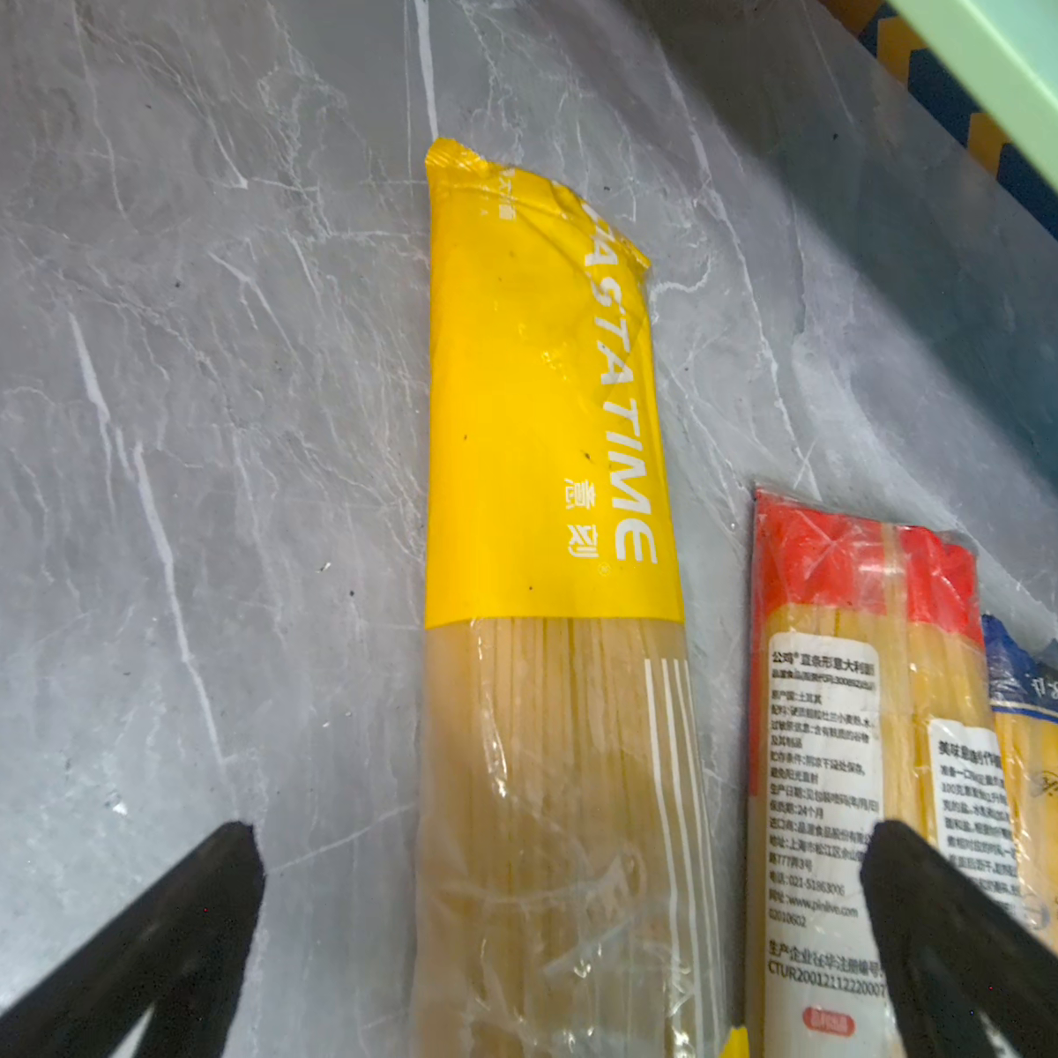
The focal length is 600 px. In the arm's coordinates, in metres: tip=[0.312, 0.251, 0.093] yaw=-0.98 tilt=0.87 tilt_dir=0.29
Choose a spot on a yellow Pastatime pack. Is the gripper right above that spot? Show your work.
Yellow Pastatime pack: pixel (549, 459)
Spot straight below the gripper: (490, 814)
Offset right in the picture ≈ 0.014 m
Offset up in the picture ≈ 0.087 m
Picture right, in the arm's axes = (cos(yaw), sin(yaw)) = (cos(-0.98), sin(-0.98)) = (0.557, -0.830)
Picture up, in the arm's axes = (-sin(yaw), cos(yaw)) = (0.830, 0.557)
Move = offset right × picture right + offset up × picture up = 0.014 × (0.557, -0.830) + 0.087 × (0.830, 0.557) = (0.080, 0.037) m
New position = tip + move = (0.312, 0.251) + (0.080, 0.037) = (0.392, 0.288) m
Distance to move = √(0.080² + 0.037²) = 0.088 m
Lined up (within 0.02 m)? 0.088 ≥ 0.02, so no
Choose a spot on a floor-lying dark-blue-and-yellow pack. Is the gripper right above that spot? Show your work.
Floor-lying dark-blue-and-yellow pack: pixel (1054, 805)
Spot straight below the gripper: (490, 814)
Offset right in the picture ≈ 0.191 m
Offset up in the picture ≈ -0.006 m
Picture right, in the arm's axes = (cos(yaw), sin(yaw)) = (cos(-0.98), sin(-0.98)) = (0.557, -0.830)
Picture up, in the arm's axes = (-sin(yaw), cos(yaw)) = (0.830, 0.557)
Move = offset right × picture right + offset up × picture up = 0.191 × (0.557, -0.830) + (-0.006) × (0.830, 0.557) = (0.101, -0.162) m
New position = tip + move = (0.312, 0.251) + (0.101, -0.162) = (0.413, 0.089) m
Distance to move = √(0.101² + (-0.162)²) = 0.191 m
Lined up (within 0.02 m)? 0.191 ≥ 0.02, so no
